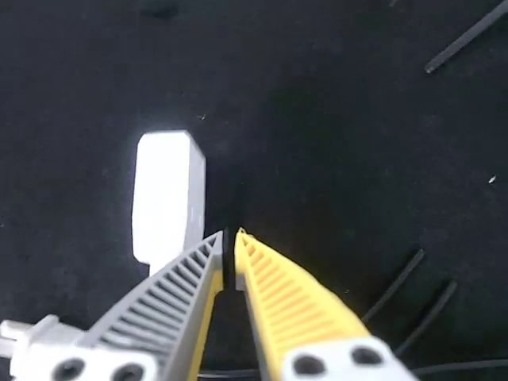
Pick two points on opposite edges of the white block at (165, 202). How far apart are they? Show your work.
Real span ≈ 3.2 cm
Edges: (132, 202), (205, 202)
Span in pixels = 205 - 132 = 73 px
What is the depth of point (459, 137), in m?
0.175
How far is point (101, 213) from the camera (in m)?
0.168
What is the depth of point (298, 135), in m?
0.179
